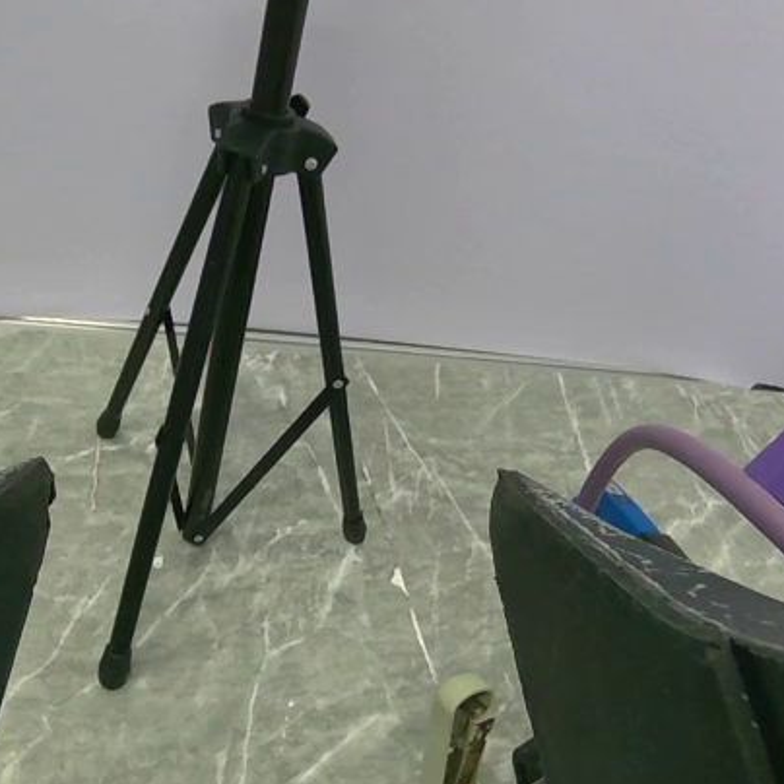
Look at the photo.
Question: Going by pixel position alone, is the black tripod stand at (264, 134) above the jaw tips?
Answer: Yes.

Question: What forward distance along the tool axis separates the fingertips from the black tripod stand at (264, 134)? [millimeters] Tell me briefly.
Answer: 241mm.

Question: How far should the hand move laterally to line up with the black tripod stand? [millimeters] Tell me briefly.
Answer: Around 13mm to the left.

